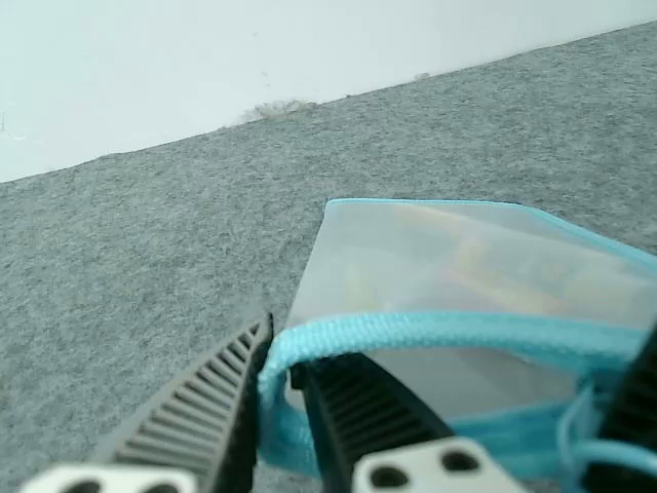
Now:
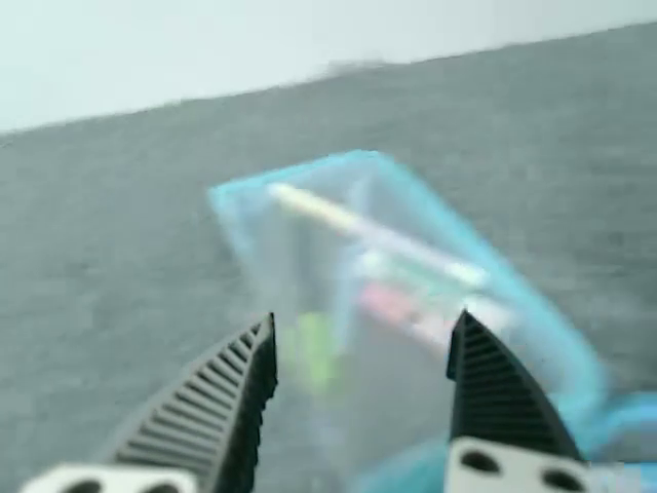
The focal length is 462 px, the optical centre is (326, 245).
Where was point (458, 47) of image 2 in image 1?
[377, 84]
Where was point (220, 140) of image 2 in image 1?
[144, 190]
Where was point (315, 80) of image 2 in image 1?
[241, 125]
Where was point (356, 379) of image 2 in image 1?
hidden
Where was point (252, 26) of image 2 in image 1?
[170, 77]
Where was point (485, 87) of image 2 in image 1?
[404, 117]
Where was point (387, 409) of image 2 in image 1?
hidden
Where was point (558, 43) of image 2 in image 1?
[470, 72]
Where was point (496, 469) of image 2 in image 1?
on the gripper
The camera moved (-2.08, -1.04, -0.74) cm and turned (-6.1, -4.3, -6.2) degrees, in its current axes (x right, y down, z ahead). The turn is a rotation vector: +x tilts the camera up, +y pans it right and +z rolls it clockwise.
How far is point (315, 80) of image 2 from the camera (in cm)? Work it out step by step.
Same point in image 1: (241, 125)
Lens distortion: small
Corrected for the turn = (241, 125) rotated by (6.1, 4.3, 6.2) degrees = (290, 65)
Shift in x = 290 - 315 = -25 px
Pixels from centre = 290 - 326 = -36 px
Depth = (focal length · move right - pixels from centre · move ahead) / shift = (462 · (-2.08) - (-36) · (-0.74)) / (-25) = (-960.96 - 26.64) / (-25) = -987.6 / (-25) = 39.5 cm
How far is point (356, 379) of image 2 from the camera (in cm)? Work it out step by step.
Same point in image 1: hidden, so can't triangulate
Depth by eye ≈ 22.3 cm
